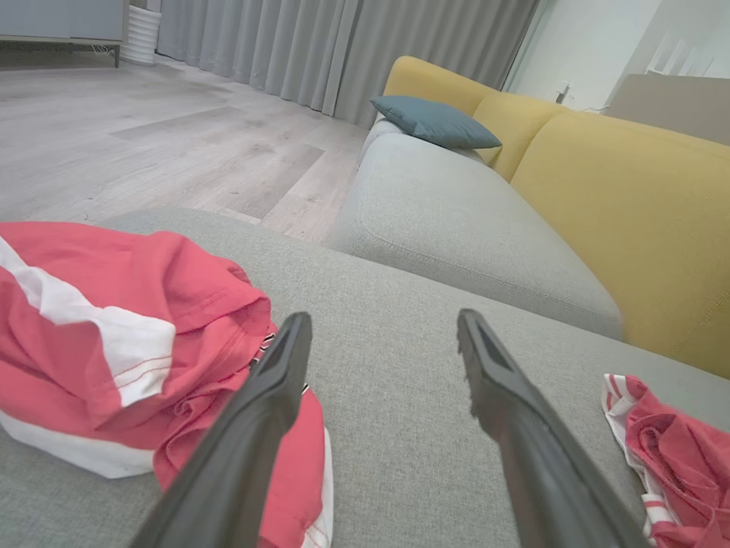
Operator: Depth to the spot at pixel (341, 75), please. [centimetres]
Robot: approximately 338.8 cm
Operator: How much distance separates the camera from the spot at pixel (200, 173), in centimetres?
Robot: approximately 144.9 cm
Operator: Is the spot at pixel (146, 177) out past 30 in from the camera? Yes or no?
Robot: yes
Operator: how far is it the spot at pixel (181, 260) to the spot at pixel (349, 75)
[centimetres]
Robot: approximately 363.0 cm
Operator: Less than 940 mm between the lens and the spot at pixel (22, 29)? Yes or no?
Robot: no
